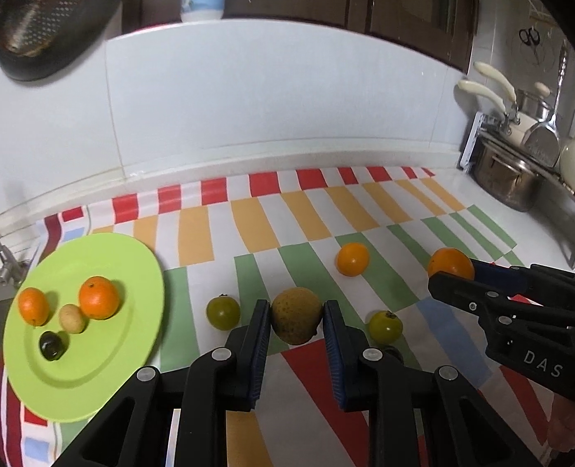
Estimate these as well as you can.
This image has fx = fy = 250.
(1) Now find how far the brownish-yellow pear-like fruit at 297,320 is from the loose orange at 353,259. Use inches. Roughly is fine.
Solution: It comes to 6 inches.
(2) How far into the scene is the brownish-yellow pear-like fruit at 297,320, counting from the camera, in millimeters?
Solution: It's about 107 millimeters away.
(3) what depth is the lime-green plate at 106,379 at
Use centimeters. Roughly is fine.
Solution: The lime-green plate at 106,379 sits about 13 centimeters away.
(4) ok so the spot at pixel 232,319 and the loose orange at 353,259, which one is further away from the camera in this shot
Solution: The loose orange at 353,259 is the more distant one.
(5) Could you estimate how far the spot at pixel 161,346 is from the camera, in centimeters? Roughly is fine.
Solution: 18 centimeters or so.
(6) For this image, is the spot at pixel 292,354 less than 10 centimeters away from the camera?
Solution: No
